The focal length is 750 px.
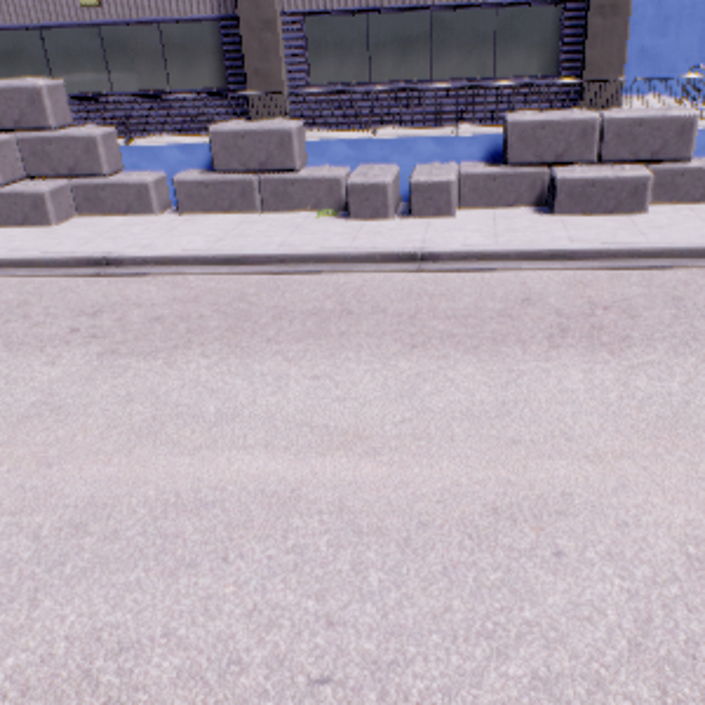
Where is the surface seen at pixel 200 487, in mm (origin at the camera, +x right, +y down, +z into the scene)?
(-1440, 1326, 7188)

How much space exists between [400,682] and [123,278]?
1151 cm

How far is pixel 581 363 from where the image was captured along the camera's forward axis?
9495mm

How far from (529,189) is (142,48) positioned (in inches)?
401

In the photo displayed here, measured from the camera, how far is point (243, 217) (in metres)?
18.0

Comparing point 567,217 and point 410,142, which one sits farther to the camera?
point 410,142

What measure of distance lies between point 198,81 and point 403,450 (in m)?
15.4

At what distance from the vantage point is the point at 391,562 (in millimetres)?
5837

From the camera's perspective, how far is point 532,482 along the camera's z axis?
6843 millimetres

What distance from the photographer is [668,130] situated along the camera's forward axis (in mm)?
16423

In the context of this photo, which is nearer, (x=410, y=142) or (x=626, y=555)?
(x=626, y=555)

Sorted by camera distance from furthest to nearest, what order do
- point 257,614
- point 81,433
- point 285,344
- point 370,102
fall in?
1. point 370,102
2. point 285,344
3. point 81,433
4. point 257,614

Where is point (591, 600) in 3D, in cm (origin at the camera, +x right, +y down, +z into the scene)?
(176, 183, 522)

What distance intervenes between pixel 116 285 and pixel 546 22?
460 inches

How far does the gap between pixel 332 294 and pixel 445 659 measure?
8.70m

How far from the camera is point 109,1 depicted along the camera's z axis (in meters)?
20.0

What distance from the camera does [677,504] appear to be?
6332 millimetres

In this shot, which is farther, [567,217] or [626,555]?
[567,217]

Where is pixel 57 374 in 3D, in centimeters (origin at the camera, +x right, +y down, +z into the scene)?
(-384, 37, 1023)

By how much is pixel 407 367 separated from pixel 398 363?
0.22 m

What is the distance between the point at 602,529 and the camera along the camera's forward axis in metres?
6.05

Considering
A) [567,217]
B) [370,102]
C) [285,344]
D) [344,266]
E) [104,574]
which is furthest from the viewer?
[370,102]

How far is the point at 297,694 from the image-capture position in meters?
4.58
